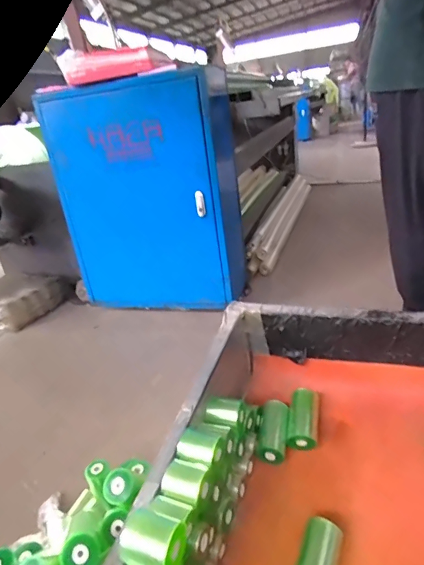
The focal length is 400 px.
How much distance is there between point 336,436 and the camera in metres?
0.852

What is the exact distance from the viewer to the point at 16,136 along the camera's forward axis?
1.879 meters

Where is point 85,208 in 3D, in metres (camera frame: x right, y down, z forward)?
(-0.486, -0.283, 1.542)

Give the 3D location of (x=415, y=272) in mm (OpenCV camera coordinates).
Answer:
(561, -27, 1109)

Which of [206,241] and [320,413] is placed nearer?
[320,413]

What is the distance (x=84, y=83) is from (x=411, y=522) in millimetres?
1424

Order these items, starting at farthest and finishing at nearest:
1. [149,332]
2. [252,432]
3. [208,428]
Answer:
[149,332], [252,432], [208,428]

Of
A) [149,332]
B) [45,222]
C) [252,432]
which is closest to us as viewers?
[252,432]

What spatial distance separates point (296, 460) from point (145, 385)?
1.907 feet

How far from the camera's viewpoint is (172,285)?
162.3 centimetres

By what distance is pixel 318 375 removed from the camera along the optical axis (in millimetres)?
960

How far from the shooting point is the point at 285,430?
86.0 cm

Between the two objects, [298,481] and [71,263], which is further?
[71,263]

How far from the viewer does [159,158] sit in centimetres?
138.6

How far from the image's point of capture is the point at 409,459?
77.6 cm

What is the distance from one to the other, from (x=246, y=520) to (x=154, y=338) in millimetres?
754

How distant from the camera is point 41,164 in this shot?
1807mm

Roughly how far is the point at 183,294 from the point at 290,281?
1.074m

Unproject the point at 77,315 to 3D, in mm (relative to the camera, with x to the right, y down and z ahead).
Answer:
(-594, 147, 1778)

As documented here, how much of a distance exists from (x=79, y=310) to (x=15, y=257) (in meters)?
0.491

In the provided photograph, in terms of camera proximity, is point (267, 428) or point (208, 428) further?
point (267, 428)

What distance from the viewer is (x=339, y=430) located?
0.866 m

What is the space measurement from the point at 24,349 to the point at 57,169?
2.403ft
